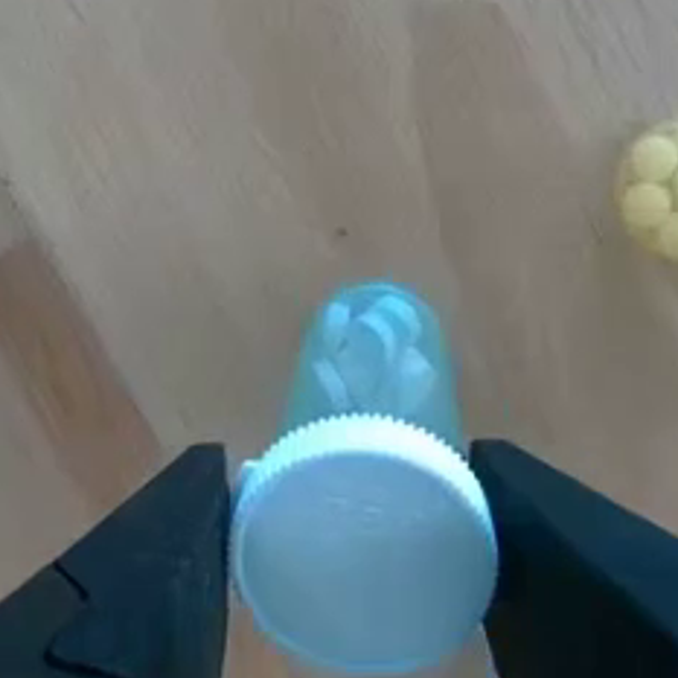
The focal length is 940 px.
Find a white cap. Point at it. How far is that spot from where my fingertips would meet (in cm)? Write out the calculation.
Where the fingertips would meet: pixel (363, 477), depth ≈ 10.9 cm
White cap: pixel (359, 545), depth ≈ 8.8 cm
Ahead = object depth - fingertip depth = 8.8 - 10.9 = -2.1 cm
Right of the fingertips ≈ -0.2 cm
Down from the fingertips ≈ 0.3 cm
Distance = sqrt(ahead^2 + right^2 + down^2) = sqrt((-2.1)^2 + (-0.2)^2 + 0.3^2) = 2.1 cm
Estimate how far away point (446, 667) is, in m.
0.159
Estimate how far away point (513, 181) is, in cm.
14.6
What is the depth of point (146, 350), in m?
0.153
